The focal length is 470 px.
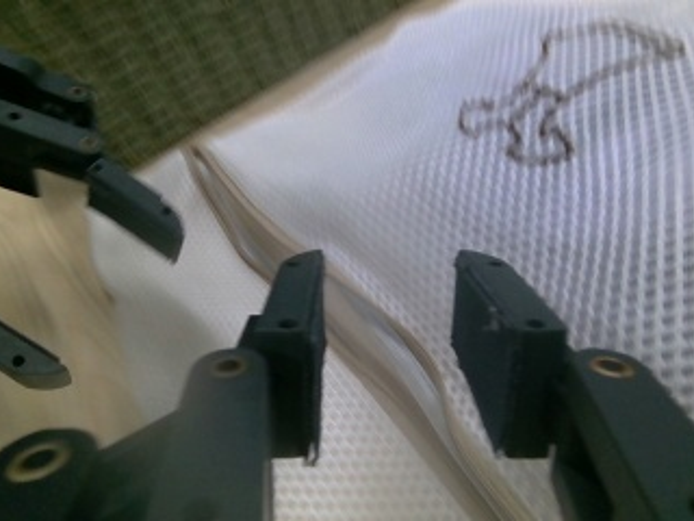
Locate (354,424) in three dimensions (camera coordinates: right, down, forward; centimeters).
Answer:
(0.3, 5.6, 16.1)

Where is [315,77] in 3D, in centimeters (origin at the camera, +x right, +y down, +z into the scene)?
(-2.4, -14.0, 36.0)

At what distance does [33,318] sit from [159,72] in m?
0.173

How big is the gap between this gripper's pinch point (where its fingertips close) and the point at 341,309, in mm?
79

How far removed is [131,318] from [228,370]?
0.179 metres

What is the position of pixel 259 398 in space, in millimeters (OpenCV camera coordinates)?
(-12, 18, 63)

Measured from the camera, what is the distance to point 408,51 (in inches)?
12.85

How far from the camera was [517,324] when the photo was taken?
2.94 inches

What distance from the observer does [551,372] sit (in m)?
0.074

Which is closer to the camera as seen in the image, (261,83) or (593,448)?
(593,448)

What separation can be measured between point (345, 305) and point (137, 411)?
0.323 feet

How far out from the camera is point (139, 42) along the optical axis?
297mm

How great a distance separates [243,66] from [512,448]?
1.097ft

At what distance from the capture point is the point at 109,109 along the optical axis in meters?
0.303

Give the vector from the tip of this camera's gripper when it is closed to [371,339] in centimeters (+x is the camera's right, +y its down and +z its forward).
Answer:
(0.0, 2.3, 6.5)

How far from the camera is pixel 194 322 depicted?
213 mm

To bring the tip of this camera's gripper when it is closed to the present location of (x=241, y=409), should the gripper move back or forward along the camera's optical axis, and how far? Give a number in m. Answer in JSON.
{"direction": "back", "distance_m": 0.051}

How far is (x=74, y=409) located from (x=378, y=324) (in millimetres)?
140

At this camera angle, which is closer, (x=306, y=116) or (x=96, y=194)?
(x=96, y=194)

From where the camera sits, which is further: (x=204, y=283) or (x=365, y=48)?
(x=365, y=48)

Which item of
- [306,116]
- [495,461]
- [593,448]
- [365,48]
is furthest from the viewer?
[365,48]

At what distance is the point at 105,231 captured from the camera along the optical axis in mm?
262

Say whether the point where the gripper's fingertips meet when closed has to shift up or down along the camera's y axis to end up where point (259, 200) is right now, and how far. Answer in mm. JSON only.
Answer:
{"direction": "up", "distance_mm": 37}

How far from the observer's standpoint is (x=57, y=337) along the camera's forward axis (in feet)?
0.774

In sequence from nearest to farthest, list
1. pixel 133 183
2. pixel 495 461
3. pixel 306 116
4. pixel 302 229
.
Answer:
pixel 495 461 → pixel 133 183 → pixel 302 229 → pixel 306 116

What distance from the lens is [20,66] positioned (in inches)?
6.46

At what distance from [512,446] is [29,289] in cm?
28.1
